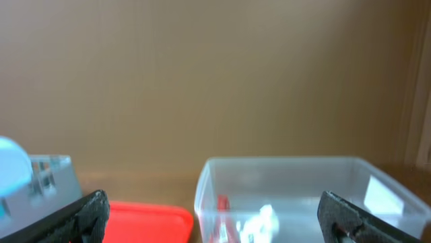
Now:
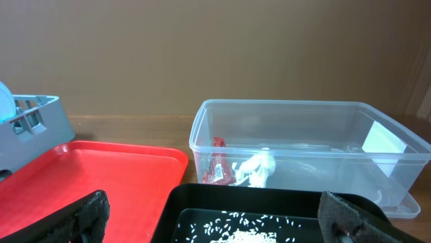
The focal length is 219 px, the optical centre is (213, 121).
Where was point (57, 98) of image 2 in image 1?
[69, 157]
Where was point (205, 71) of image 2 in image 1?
[208, 128]
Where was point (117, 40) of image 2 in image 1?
[127, 103]
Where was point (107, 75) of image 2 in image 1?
[116, 134]
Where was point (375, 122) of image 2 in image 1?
[372, 178]
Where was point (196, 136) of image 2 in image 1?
[200, 200]
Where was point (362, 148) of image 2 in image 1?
[364, 202]
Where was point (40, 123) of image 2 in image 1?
[51, 184]
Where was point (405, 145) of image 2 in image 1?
[403, 203]
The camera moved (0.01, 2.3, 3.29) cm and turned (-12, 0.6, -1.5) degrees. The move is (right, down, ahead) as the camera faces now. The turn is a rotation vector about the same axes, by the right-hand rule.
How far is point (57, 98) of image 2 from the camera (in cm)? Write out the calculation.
Match in image 1: (69, 157)
Lens distortion: small
With the camera's turn undone = (69, 157) rotated by (12, -0.6, 1.5) degrees = (67, 107)
Disparity in x = 67 − 57 = 10 px
Pixels from centre = 67 − 213 = -146 px
Depth = (focal length × move right − pixels from centre × move ahead) ÷ disparity = (219 × 0.01 − (-146) × 3.29) ÷ 10 = (2.19 − (-480.34)) ÷ 10 = 482.53 ÷ 10 = 48.3 cm
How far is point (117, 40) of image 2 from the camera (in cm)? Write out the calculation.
Match in image 1: (127, 103)
Lens distortion: small
With the camera's turn undone = (127, 103) rotated by (12, -0.6, 1.5) degrees = (122, 53)
Disparity in y = 53 − 40 = 13 px
Pixels from centre = 53 − 121 = -68 px
Depth = (focal length × move down − pixels from centre × move ahead) ÷ disparity = (219 × 2.3 − (-68) × 3.29) ÷ 13 = (503.7 − (-223.72)) ÷ 13 = 727.42 ÷ 13 = 56.0 cm
